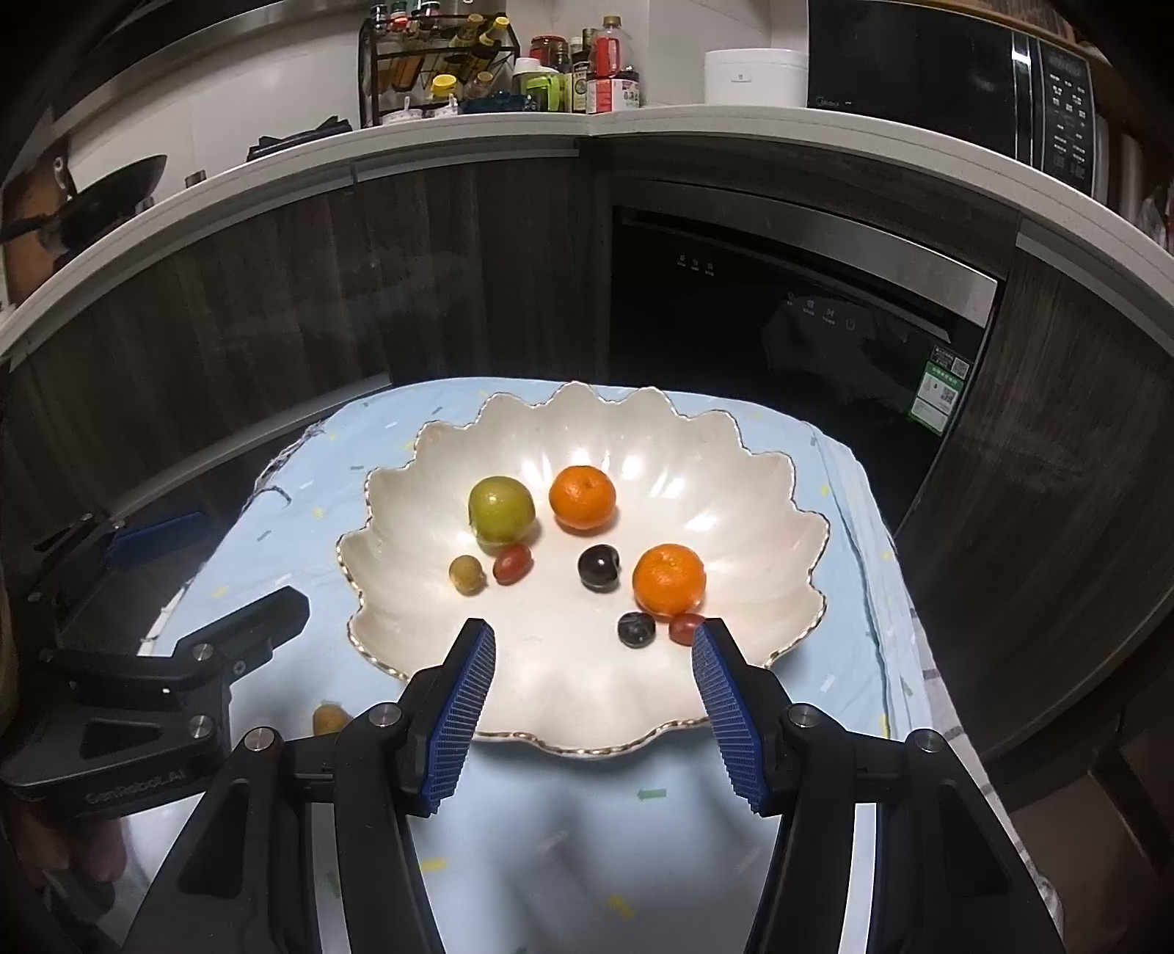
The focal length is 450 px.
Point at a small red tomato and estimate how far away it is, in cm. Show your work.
Pixel: (515, 561)
Edge pixels: (496, 579), (528, 548)
Span in the image = sqrt((528 - 496)^2 + (579 - 548)^2) = 45 px
Physical span ≈ 2.9 cm
Distance from the camera = focal length * physical span / span in the image = 450 * 2.9 / 45 = 29.0 cm
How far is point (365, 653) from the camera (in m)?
0.181
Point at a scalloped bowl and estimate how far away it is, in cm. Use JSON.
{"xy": [572, 690], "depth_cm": 23.0}
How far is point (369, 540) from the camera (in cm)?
24.9
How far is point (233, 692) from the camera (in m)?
0.211
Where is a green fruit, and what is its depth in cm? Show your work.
Pixel: (499, 501)
Edge pixels: (499, 476), (504, 544)
Span in the image = sqrt((504 - 499)^2 + (544 - 476)^2) = 68 px
Physical span ≈ 4.4 cm
Distance from the camera = focal length * physical span / span in the image = 450 * 4.4 / 68 = 29.1 cm
